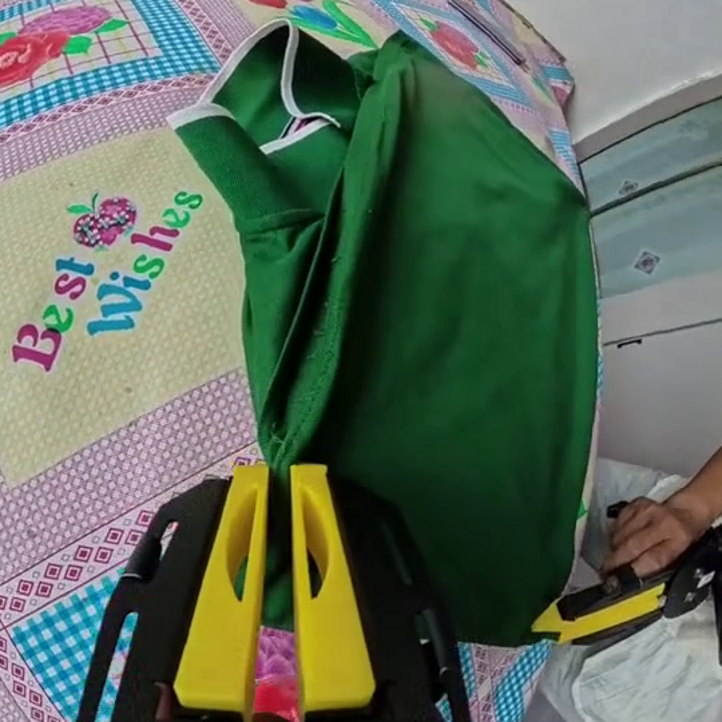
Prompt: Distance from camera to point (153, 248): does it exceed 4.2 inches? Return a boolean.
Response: True

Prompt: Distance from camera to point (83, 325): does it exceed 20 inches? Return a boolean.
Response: False

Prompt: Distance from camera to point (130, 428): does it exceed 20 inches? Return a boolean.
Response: False

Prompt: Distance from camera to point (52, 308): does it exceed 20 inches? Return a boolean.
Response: False

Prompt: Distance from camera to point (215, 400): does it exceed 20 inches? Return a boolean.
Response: False

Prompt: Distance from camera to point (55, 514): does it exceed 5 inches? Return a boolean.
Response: True

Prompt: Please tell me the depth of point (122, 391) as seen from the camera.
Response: 8.1 inches

